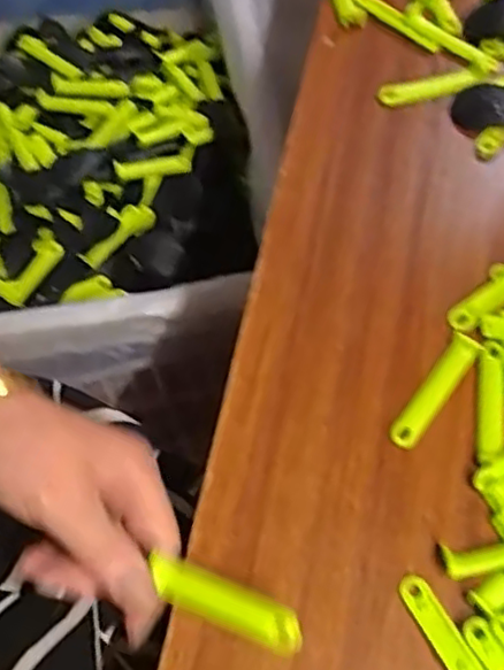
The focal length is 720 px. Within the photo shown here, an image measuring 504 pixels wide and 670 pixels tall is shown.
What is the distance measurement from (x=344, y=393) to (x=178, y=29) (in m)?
0.851

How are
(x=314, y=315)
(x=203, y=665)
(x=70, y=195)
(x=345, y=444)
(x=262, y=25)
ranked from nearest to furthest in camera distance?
(x=203, y=665) → (x=345, y=444) → (x=314, y=315) → (x=70, y=195) → (x=262, y=25)

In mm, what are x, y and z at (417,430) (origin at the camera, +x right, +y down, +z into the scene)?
(91, 53, 386)

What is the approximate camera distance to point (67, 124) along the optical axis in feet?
2.900

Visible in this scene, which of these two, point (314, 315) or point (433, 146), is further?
point (433, 146)

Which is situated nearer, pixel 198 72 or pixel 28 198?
pixel 28 198

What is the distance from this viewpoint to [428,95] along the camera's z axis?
523mm

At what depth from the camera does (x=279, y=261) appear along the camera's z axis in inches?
17.83

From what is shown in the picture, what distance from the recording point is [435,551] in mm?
353

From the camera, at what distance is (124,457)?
13.97 inches

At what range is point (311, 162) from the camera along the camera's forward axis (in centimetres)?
49.3

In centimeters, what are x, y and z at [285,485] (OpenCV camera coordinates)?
(1.8, 8.1, 37.8)

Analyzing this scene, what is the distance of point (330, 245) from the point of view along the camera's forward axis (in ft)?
1.516

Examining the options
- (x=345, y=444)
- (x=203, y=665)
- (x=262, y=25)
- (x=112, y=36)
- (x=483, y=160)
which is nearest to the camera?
(x=203, y=665)

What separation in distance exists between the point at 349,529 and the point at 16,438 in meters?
0.167

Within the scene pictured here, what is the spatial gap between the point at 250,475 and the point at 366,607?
9.4 cm

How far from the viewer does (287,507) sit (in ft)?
1.216

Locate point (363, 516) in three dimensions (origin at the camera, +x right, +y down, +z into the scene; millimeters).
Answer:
(59, 96, 367)

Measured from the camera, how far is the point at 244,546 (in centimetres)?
36.2

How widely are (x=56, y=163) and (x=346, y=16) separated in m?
0.399

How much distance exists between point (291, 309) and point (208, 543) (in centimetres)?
14.7

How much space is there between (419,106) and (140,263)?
384mm
